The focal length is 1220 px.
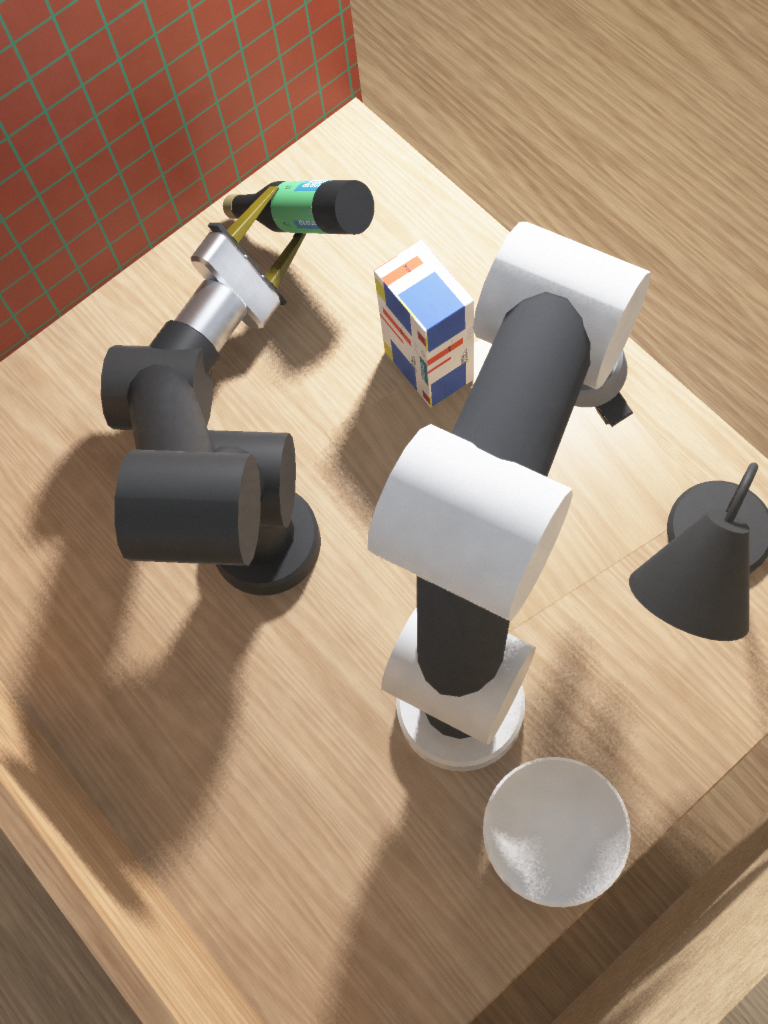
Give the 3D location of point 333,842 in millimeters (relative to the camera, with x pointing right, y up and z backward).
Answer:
(-52, -342, -1268)

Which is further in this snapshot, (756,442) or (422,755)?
(756,442)

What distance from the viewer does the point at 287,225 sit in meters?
1.436

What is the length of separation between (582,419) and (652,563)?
0.338 m

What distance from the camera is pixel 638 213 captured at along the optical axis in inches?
92.30

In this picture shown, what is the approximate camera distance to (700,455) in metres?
1.401

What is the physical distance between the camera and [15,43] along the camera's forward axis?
118.9 cm

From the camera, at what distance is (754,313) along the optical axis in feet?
7.369

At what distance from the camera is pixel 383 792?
128.3cm

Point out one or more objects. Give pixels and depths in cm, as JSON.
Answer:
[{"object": "bottle", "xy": [310, 207], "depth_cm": 138.8}]

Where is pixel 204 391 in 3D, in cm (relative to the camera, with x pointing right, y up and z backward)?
(-20.3, 13.6, -138.2)

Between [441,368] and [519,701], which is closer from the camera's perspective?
[519,701]

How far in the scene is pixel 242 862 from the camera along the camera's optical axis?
4.155 ft

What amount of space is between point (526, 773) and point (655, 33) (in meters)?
1.818

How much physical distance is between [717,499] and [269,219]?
612mm

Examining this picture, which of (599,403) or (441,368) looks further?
(441,368)

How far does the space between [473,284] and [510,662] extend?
1.898 feet

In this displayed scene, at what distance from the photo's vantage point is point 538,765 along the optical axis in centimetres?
124.0
